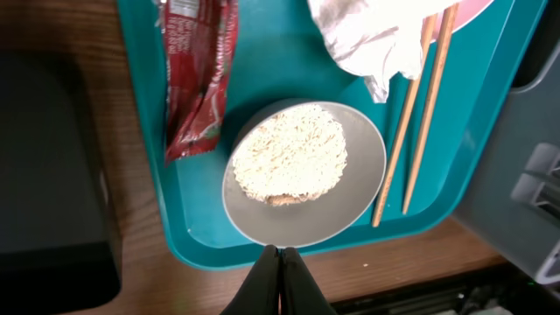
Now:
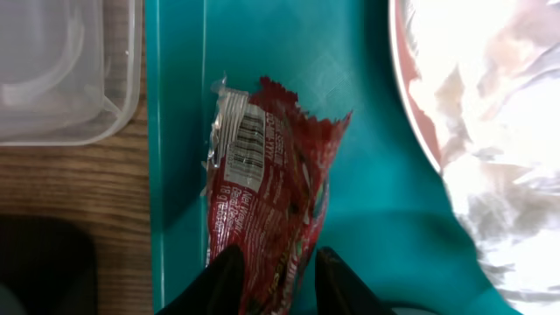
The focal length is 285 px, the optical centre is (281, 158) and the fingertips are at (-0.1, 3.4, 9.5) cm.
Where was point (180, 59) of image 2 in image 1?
out of view
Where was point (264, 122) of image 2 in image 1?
out of view
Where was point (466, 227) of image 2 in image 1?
[317, 25]
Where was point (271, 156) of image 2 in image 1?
out of view
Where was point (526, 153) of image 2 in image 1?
out of view
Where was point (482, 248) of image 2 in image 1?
[323, 33]
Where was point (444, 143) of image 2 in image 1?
out of view
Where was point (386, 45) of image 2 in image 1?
out of view
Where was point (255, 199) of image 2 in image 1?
[194, 23]
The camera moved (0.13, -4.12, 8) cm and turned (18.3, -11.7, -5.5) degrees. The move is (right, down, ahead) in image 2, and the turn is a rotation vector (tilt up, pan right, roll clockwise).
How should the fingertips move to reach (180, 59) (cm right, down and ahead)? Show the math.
Same point in image 1: out of view, so can't triangulate
Depth by eye ≈ 10.4 cm
Right of the camera = (x − centre x) × depth / focal length = (180 − 281) × 10.4 / 285 = -3.7 cm
Down from the camera = (y − centre y) × depth / focal length = (59 − 158) × 10.4 / 285 = -3.6 cm
From the fingertips = (right, down, depth) − fingertips = (-3.7, -3.6, 10.4) − (-0.1, 3.4, 9.5) = (-3.6, -7.0, 0.9) cm
Between the fingers? no
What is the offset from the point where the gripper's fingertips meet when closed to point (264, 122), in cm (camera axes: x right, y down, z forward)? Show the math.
Same point in image 1: out of view, so can't triangulate
Depth by eye ≈ 10.6 cm
Right of the camera = (x − centre x) × depth / focal length = (264 − 281) × 10.6 / 285 = -0.6 cm
Down from the camera = (y − centre y) × depth / focal length = (122 − 158) × 10.6 / 285 = -1.3 cm
From the fingertips = (right, down, depth) − fingertips = (-0.6, -1.3, 10.6) − (-0.1, 3.4, 9.5) = (-0.5, -4.7, 1.1) cm
Between the fingers? no
